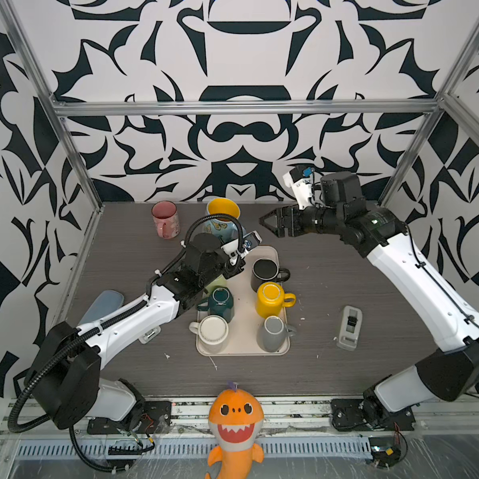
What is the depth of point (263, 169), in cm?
115.7
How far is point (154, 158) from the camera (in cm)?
112.8
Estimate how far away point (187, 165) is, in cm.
114.4
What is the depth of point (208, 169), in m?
1.16
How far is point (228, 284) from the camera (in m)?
0.99
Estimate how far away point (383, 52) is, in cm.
84.8
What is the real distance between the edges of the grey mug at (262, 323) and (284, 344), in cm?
10.1
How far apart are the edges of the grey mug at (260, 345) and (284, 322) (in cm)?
10.7
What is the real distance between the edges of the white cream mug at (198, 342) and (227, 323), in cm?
8.9
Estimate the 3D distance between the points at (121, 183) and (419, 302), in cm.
107.8
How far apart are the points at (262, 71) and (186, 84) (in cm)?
23.1
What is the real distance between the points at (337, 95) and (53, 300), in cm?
113.0
